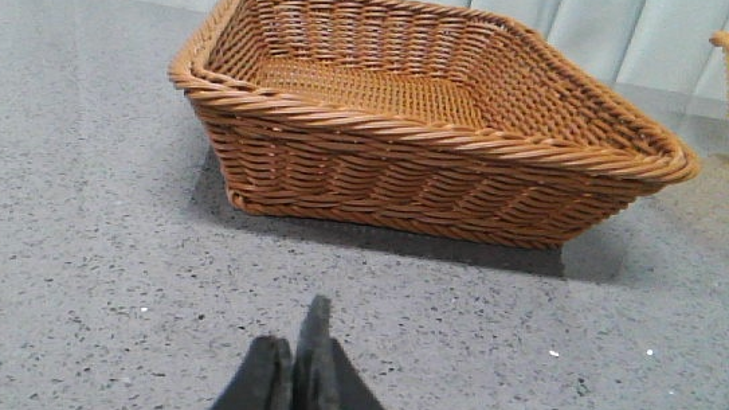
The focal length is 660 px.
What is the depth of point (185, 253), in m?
0.281
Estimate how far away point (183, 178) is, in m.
0.348
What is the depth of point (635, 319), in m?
0.294
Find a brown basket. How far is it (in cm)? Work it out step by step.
Location: (407, 163)
Edge pixels: (176, 86), (693, 151)
Size in the image = sqrt((693 - 176)**2 + (151 - 86)**2) = 521 px
Real size ~ 23.3 cm
Distance = focal length * real size / size in the image = 660 * 23.3 / 521 = 29.5 cm
